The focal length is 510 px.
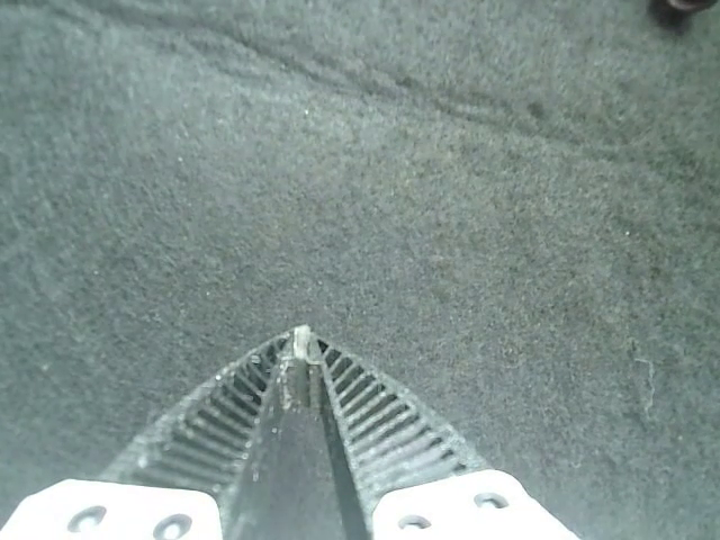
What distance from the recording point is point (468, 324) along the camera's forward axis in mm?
157

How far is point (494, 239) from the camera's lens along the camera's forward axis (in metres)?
0.16

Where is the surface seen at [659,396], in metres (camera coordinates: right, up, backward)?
(0.099, -0.042, -0.165)

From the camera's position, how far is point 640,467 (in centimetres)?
16.1

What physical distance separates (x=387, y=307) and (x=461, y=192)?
4.4cm

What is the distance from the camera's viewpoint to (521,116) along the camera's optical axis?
0.548ft

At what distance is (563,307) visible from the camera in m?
0.16

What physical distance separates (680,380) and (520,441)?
0.06 metres

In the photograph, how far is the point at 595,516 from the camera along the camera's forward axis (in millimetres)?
156

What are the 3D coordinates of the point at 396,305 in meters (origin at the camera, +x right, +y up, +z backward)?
(0.013, -0.012, -0.153)

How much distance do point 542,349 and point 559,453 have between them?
0.105 ft

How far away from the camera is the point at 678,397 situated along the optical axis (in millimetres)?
166

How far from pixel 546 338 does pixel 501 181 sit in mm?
51

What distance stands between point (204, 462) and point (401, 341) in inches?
3.05

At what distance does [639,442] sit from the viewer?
0.16 meters

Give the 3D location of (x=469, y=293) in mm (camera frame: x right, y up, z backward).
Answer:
(37, -9, -158)

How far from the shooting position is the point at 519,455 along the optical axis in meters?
0.15

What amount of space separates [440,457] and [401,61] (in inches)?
4.77
